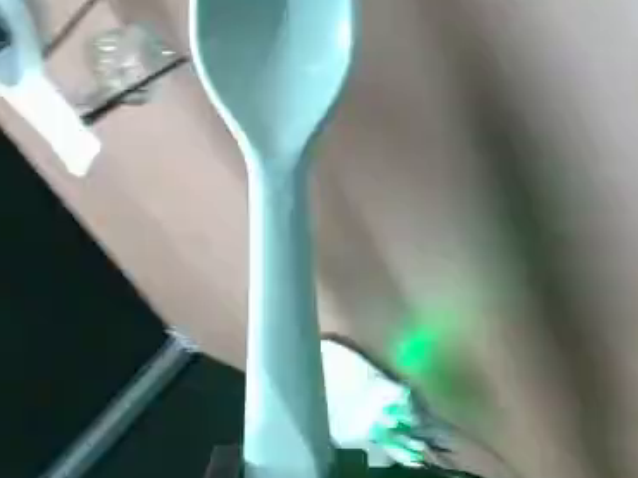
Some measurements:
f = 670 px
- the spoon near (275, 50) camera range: 16 cm
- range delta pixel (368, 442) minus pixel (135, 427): -52 cm
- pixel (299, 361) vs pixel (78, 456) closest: pixel (299, 361)
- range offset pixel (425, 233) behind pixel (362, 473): 46 cm
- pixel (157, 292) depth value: 133 cm
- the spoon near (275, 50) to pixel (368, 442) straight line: 79 cm
